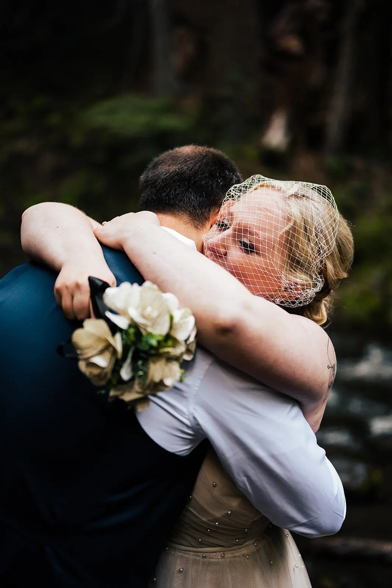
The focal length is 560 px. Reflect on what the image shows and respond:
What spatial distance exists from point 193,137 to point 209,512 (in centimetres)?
1112

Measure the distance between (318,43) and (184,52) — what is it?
176 inches

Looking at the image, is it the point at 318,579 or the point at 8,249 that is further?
the point at 8,249

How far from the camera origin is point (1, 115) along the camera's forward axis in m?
14.2

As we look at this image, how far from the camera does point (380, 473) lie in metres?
6.39

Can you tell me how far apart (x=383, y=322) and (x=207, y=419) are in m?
8.30

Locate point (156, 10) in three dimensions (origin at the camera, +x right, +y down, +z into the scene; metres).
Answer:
(-0.97, -7.06, 13.86)

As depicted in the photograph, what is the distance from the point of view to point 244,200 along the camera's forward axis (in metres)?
1.94

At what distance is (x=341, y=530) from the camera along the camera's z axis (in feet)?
17.5

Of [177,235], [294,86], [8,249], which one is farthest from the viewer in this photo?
[294,86]

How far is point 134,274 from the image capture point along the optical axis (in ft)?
5.21

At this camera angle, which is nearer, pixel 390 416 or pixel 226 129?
pixel 390 416

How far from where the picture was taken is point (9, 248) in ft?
35.7

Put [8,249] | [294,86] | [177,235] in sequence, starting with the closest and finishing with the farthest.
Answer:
[177,235], [8,249], [294,86]

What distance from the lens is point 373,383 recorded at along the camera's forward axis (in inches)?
328

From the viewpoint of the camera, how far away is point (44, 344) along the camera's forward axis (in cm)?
150

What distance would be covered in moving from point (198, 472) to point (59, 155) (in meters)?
13.3

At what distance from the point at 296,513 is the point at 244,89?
1267 centimetres

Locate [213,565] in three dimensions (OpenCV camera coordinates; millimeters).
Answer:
(57, 879, 1801)

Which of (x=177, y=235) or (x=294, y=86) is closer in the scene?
(x=177, y=235)

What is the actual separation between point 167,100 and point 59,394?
11.9 m

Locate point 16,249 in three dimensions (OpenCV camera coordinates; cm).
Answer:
(-350, -86, 1084)

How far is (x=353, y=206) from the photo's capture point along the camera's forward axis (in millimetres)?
11617
